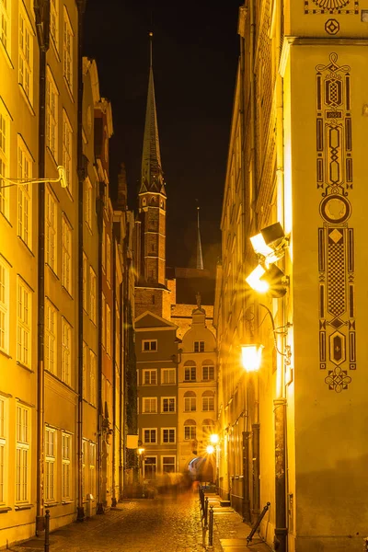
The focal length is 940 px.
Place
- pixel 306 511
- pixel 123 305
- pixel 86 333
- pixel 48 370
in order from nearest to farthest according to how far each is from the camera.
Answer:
pixel 306 511, pixel 48 370, pixel 86 333, pixel 123 305

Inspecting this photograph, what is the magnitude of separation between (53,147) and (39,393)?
661 cm

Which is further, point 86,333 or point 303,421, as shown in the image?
point 86,333

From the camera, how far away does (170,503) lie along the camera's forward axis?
1821 inches

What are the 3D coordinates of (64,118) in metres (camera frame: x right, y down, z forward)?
(-3.25, -4.31, 25.70)

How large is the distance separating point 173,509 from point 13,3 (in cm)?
2653

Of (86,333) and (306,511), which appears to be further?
(86,333)

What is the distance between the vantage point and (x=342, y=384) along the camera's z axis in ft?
46.3

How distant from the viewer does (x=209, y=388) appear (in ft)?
249

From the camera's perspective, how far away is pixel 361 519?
13.7 metres

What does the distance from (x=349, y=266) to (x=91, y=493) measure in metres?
19.7

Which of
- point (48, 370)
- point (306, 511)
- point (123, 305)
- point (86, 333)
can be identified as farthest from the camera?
point (123, 305)

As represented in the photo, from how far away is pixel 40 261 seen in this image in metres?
20.4

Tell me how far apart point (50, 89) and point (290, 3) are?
9423 mm

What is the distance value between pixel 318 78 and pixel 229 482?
27375mm

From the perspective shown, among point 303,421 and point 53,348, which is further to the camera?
point 53,348

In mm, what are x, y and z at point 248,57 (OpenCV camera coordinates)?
(1844, -6212, 26766)

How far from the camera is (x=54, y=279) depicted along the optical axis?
22.9m

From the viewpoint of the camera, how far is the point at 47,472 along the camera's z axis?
73.4 feet

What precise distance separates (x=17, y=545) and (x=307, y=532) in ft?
21.1

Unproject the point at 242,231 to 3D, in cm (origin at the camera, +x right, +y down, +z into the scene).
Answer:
(181, -138, 2916)

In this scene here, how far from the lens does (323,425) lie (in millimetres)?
14016

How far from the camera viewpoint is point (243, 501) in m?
27.8
